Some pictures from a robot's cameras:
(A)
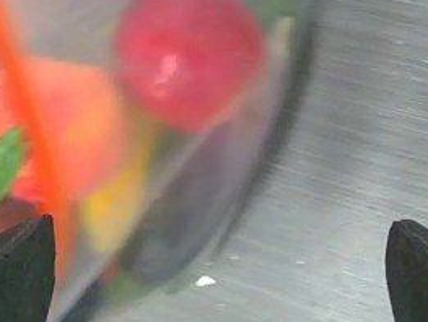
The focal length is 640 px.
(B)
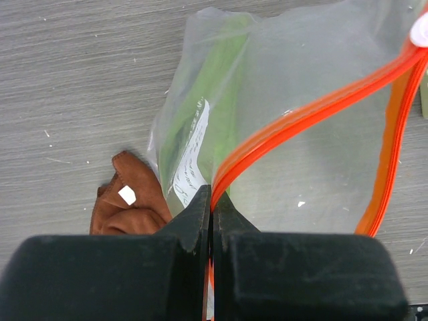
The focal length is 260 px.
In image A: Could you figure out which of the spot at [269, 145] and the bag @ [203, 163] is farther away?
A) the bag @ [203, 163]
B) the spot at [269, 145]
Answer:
B
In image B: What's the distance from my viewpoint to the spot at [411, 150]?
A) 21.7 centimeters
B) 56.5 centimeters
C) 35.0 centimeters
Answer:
C
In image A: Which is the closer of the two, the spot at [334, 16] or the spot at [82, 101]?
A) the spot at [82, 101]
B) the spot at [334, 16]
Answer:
A
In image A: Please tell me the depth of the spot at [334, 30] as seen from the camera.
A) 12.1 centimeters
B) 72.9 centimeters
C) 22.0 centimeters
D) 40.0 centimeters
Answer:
D
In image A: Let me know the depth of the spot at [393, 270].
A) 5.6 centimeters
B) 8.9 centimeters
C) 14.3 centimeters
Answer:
C
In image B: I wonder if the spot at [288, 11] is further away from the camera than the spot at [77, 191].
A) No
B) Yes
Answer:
A
